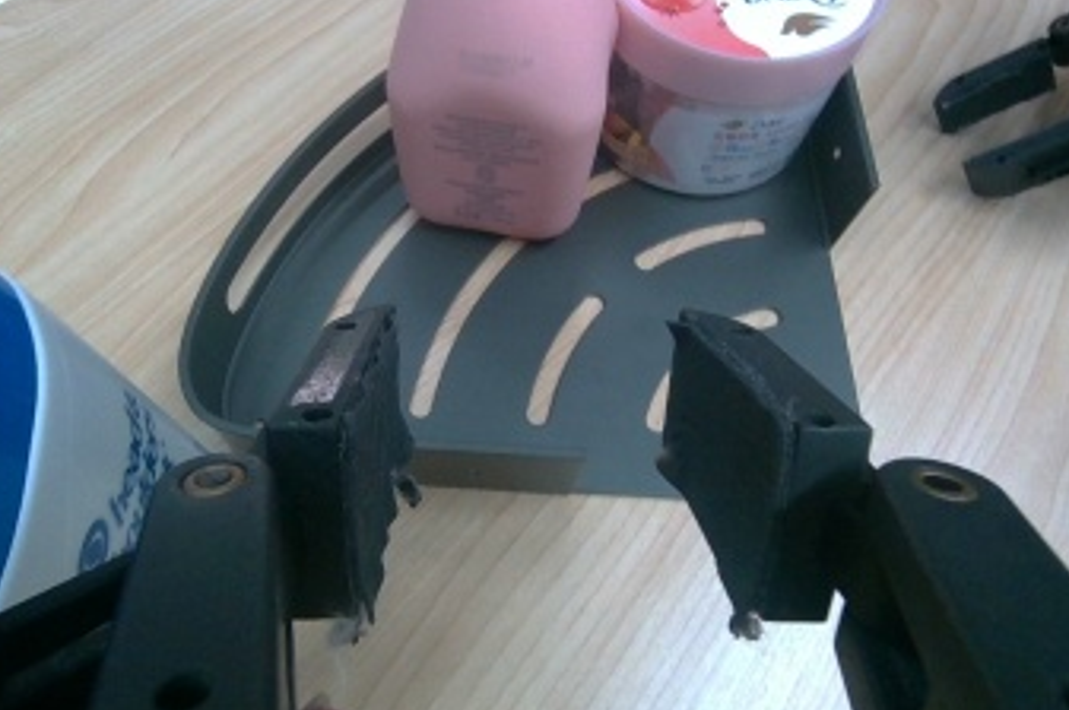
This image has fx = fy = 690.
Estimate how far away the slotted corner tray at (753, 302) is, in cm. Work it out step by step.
Real size ≈ 22.7 cm
Edges: (205, 284), (836, 288)
Size in pixels = sqrt((836 - 205)^2 + (288 - 284)^2) = 631 px
Distance from the camera = focal length * real size / size in pixels = 690 * 22.7 / 631 = 24.8 cm
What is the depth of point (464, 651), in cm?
20.6
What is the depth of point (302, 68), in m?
0.315
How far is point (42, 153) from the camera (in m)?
0.295
